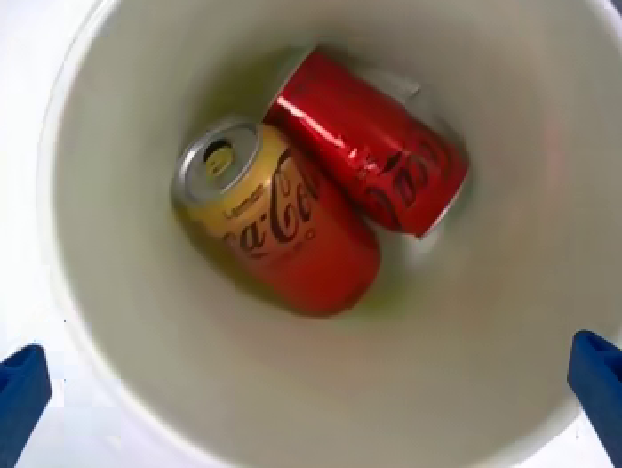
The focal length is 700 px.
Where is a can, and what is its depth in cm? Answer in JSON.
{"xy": [265, 200], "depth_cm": 34.8}
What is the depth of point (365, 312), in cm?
38.2
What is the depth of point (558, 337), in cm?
25.5
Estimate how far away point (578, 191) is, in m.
0.282
